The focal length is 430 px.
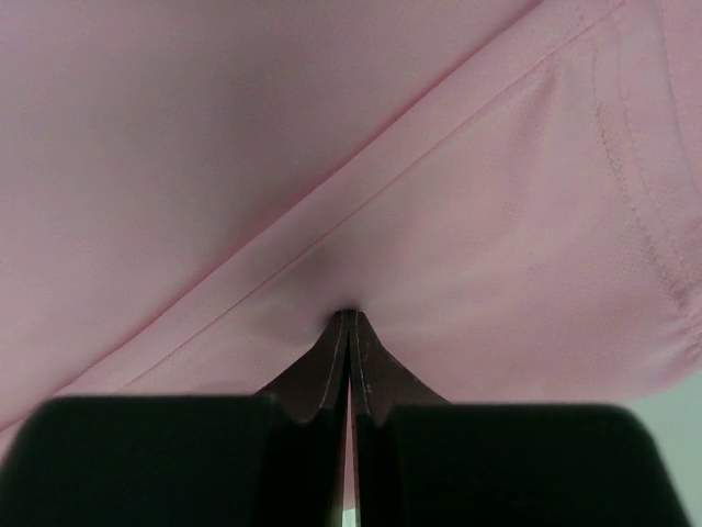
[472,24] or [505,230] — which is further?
[505,230]

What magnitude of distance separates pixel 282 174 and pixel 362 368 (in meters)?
0.066

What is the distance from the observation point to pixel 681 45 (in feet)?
0.388

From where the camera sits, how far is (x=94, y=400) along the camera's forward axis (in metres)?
0.033

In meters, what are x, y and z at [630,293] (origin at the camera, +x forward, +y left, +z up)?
(0.158, -0.103, -0.009)

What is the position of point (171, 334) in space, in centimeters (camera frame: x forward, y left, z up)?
(14.9, 6.3, -2.3)

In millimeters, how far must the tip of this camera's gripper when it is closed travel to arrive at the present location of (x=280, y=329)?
25

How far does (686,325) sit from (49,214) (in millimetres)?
228

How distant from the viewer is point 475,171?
13.3 cm

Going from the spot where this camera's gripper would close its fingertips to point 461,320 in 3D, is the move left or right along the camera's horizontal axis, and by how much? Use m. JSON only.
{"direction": "right", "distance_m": 0.042}

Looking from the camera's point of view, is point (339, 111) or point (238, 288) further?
point (238, 288)

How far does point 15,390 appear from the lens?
151 mm

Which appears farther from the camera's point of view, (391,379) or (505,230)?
(505,230)

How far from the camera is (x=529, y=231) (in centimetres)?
14.4

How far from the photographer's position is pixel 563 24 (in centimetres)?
11.4

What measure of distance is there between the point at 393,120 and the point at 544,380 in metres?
0.122

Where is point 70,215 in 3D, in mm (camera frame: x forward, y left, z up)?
(128, 85, 16)

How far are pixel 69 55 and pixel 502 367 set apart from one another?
17.5cm

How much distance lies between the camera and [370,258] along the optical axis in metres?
0.143

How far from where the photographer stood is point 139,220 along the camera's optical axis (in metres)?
0.131

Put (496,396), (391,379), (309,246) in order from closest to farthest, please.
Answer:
1. (391,379)
2. (309,246)
3. (496,396)

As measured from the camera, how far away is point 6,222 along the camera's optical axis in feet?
0.411

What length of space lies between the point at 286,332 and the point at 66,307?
0.073 meters

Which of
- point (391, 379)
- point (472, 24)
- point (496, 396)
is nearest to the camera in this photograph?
point (391, 379)

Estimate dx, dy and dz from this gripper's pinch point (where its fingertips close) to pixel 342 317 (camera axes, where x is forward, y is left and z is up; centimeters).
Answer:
(-1.6, 0.2, 0.2)

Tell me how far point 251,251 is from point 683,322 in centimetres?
16.6

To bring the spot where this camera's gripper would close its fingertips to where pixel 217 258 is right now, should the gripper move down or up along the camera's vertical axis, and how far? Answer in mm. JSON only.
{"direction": "up", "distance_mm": 21}
